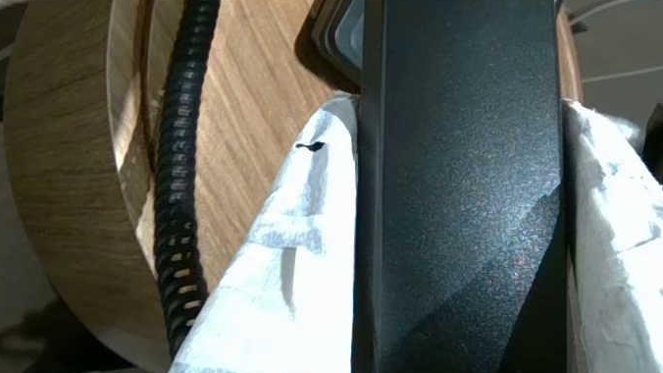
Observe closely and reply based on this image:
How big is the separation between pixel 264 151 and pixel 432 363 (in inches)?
10.23

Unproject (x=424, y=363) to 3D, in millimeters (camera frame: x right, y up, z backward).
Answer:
(13, -25, -91)

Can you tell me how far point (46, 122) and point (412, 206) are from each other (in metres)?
0.28

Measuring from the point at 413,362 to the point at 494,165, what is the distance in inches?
1.31

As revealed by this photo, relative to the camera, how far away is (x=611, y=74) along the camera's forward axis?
3.594 feet

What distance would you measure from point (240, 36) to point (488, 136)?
0.822 feet

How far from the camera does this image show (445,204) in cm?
9.9

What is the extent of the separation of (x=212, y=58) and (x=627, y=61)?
93.3 centimetres

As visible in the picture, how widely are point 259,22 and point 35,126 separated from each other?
127mm

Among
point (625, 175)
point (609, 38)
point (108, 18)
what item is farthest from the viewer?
point (609, 38)

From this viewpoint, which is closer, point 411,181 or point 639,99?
point 411,181

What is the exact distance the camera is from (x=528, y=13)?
108 mm

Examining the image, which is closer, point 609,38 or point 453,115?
point 453,115

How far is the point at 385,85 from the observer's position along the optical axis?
0.338 ft

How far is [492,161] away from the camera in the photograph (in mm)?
101

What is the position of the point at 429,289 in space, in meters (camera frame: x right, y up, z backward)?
(0.015, -0.015, -0.095)

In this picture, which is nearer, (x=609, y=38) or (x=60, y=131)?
(x=60, y=131)

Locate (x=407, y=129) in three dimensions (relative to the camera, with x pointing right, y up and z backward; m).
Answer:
(0.013, 0.009, -0.102)

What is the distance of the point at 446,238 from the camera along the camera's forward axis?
98 mm

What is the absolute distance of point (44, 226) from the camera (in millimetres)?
360

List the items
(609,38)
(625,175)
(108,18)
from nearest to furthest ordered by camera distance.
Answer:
(625,175) < (108,18) < (609,38)

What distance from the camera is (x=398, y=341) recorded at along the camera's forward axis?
9.2cm

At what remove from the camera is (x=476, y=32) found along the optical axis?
0.11 m
